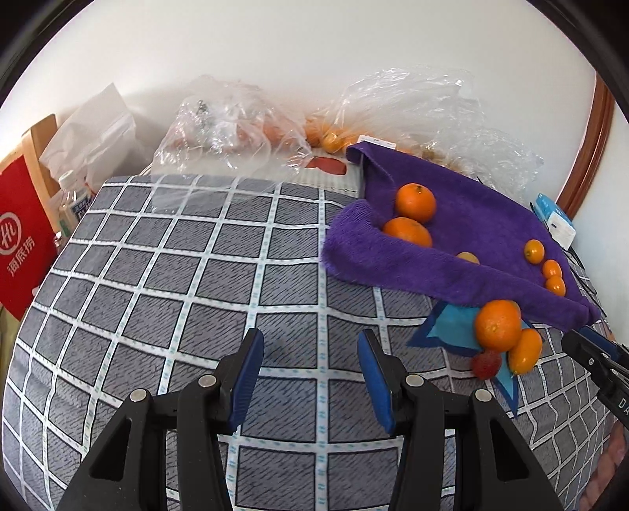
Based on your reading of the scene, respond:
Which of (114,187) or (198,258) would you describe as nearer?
(198,258)

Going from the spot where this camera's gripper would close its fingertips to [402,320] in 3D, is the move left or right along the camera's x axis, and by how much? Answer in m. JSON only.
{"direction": "right", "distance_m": 0.062}

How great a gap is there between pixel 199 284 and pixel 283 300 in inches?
2.25

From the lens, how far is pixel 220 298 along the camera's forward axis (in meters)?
0.145

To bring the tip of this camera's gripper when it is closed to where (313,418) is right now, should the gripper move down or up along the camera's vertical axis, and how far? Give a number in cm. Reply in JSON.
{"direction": "down", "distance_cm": 3.7}

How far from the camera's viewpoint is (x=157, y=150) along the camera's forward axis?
0.198 meters

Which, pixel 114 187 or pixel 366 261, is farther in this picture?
pixel 114 187

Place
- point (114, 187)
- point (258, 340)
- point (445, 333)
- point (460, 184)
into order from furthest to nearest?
point (460, 184)
point (114, 187)
point (445, 333)
point (258, 340)

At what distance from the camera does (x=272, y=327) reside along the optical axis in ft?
0.444

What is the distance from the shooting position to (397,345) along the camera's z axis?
0.140 m

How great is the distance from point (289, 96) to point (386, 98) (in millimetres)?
167

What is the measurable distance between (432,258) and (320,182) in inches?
6.54

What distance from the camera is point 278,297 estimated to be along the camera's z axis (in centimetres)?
14.9

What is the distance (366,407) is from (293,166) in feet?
0.673

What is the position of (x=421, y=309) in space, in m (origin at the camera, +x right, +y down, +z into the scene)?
(0.078, 0.026, 0.158)

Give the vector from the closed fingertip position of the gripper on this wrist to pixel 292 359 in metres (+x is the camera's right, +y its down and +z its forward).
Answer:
(-0.010, 0.012, -0.007)

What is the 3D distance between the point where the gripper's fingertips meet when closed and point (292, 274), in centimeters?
4.7

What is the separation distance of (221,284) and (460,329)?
174 millimetres

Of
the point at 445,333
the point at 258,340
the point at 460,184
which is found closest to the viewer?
the point at 258,340

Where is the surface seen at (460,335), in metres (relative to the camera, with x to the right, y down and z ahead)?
(0.110, 0.046, 0.149)

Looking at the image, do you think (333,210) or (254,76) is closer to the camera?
(333,210)

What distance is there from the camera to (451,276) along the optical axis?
0.152m

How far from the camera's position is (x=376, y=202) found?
0.228 m

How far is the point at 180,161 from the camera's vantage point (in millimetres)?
211

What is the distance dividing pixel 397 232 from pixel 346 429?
132 mm

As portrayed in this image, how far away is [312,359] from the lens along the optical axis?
125 mm

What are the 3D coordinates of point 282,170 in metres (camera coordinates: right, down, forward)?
(-0.029, -0.103, 0.226)
